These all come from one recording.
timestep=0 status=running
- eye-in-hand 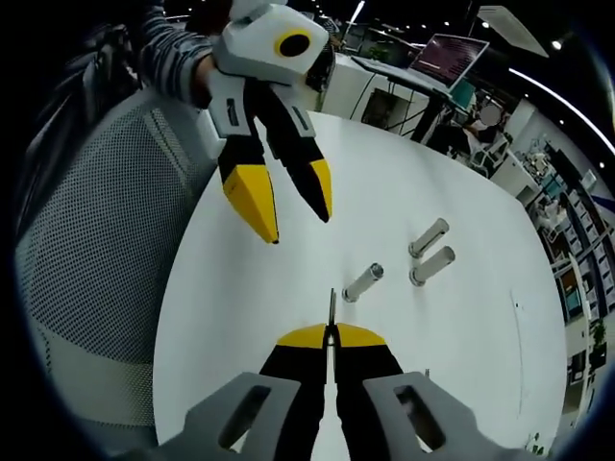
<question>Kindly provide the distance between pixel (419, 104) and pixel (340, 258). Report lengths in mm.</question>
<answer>2052</answer>
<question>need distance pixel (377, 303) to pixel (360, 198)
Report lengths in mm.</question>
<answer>156</answer>
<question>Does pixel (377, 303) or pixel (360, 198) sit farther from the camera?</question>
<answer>pixel (360, 198)</answer>
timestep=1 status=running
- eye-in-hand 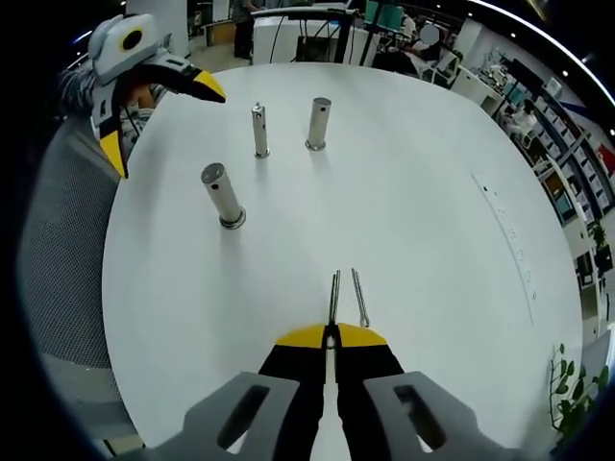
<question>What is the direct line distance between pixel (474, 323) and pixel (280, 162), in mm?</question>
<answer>296</answer>
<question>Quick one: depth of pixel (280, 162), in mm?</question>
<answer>222</answer>
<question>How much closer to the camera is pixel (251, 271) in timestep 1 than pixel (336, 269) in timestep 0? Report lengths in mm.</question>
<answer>57</answer>
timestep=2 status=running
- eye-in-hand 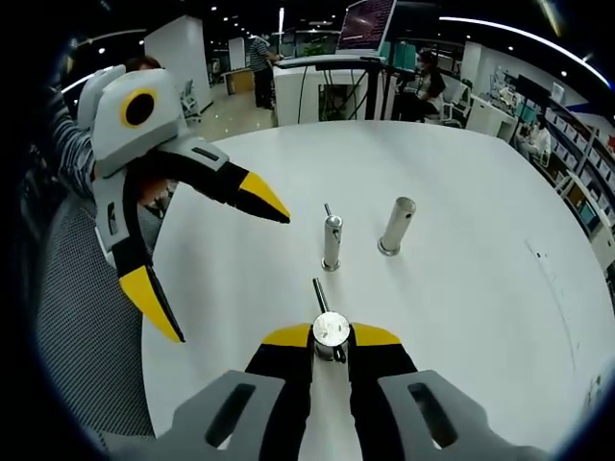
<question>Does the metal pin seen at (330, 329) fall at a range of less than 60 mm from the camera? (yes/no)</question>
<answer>No</answer>
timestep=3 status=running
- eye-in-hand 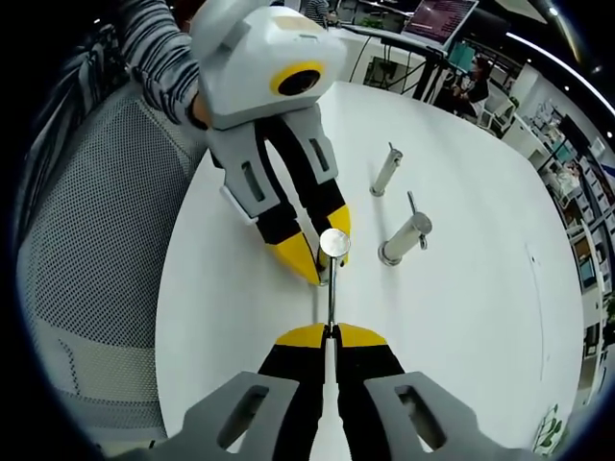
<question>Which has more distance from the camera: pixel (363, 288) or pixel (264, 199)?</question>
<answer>pixel (363, 288)</answer>
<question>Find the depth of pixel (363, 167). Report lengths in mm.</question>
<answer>255</answer>
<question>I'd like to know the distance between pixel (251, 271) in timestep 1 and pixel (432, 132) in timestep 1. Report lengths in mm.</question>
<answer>395</answer>
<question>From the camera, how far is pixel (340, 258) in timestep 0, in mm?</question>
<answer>231</answer>
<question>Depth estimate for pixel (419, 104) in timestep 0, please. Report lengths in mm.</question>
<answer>1507</answer>
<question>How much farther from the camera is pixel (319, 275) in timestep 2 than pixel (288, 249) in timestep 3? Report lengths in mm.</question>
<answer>65</answer>
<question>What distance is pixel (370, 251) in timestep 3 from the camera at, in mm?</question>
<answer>199</answer>
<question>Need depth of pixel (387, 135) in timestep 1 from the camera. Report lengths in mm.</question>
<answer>278</answer>
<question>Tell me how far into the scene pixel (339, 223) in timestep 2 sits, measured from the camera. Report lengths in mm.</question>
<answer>153</answer>
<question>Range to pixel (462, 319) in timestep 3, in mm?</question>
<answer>173</answer>
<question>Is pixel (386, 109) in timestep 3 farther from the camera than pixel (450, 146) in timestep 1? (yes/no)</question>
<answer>Yes</answer>
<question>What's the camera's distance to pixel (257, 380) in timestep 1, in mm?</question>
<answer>53</answer>
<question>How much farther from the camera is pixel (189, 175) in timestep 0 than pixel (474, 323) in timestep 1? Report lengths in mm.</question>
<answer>76</answer>
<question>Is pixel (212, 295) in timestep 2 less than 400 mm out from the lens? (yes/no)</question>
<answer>Yes</answer>
